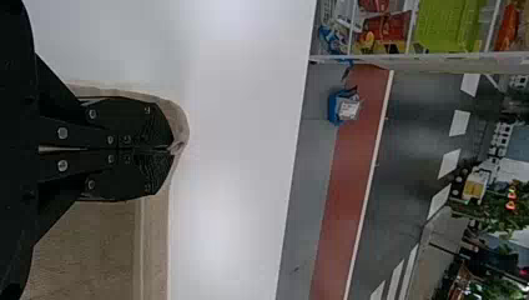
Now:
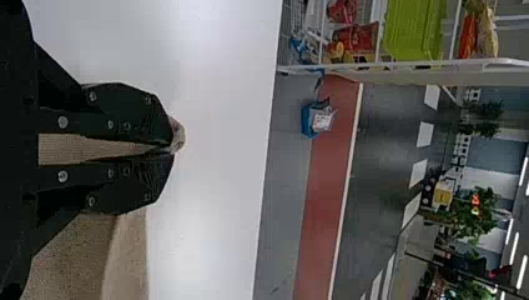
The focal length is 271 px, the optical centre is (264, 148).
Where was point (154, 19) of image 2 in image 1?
[208, 43]
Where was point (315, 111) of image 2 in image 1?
[341, 100]
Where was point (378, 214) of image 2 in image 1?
[403, 203]
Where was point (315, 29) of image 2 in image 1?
[345, 16]
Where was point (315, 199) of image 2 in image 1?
[338, 186]
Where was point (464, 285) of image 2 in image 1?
[492, 280]
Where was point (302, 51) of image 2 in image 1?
[331, 41]
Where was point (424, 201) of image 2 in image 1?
[454, 193]
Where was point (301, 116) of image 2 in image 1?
[327, 105]
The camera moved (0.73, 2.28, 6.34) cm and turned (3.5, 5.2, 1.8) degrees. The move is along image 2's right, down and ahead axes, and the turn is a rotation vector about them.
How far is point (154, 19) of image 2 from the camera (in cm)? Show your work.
Match in image 1: (208, 43)
Lens distortion: small
Corrected for the turn = (208, 43) rotated by (-3.5, -5.2, -1.8) degrees = (180, 62)
Shift in y = 62 - 19 = 43 px
Pixels from centre = 62 - 148 = -86 px
Depth = (focal length * move down - pixels from centre * move ahead) / shift = (271 * 2.28 - (-86) * 6.34) / 43 = (617.88 - (-545.24)) / 43 = 1163.12 / 43 = 27.0 cm
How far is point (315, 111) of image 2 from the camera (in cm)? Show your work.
Match in image 1: (341, 100)
Lens distortion: small
Corrected for the turn = (341, 100) rotated by (-3.5, -5.2, -1.8) degrees = (313, 116)
Shift in y = 116 - 111 = 5 px, too small to triangulate
Estimated depth ≈ 195.0 cm
